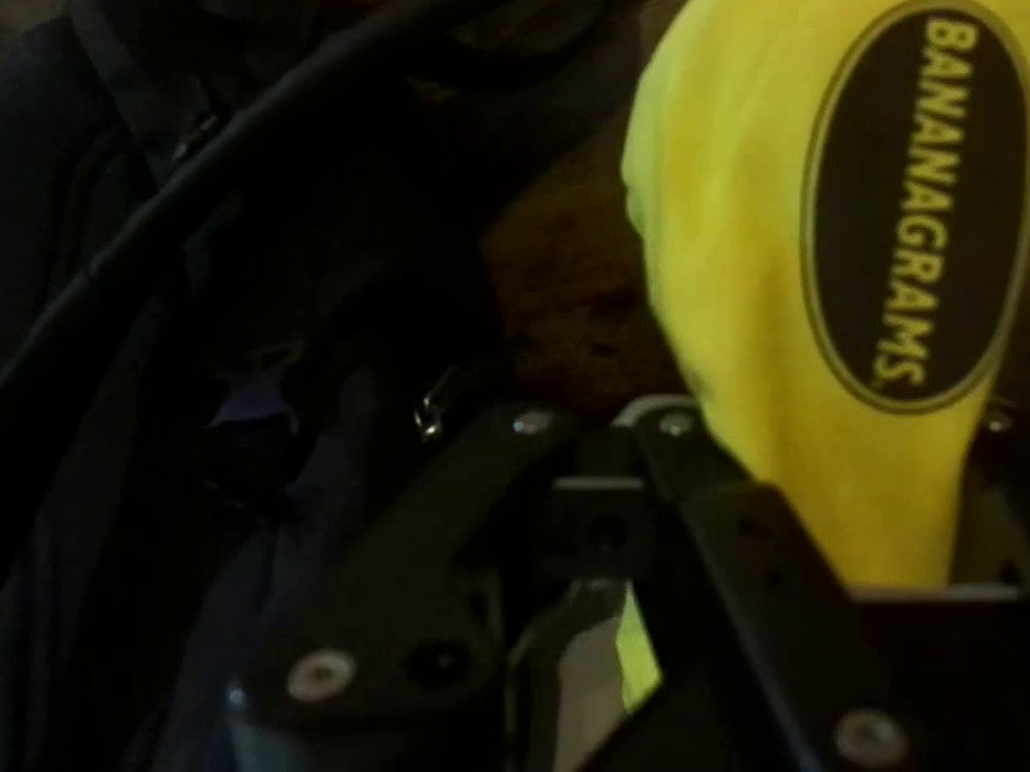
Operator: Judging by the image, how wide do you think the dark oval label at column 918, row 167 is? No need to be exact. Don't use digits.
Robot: twenty-seven millimetres
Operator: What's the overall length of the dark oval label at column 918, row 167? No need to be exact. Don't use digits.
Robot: forty-nine millimetres
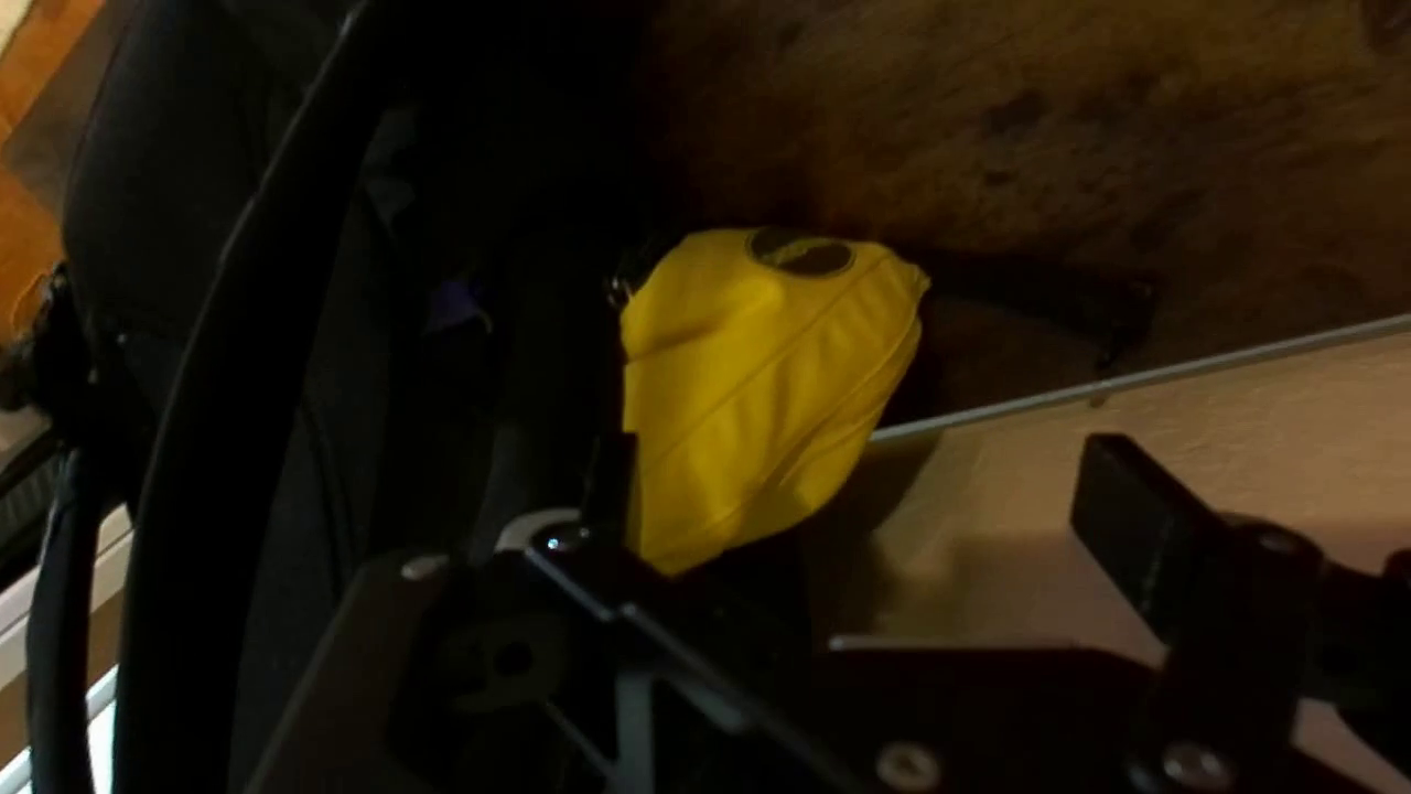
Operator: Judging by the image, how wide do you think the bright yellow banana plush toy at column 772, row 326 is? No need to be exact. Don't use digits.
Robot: eighty-eight millimetres
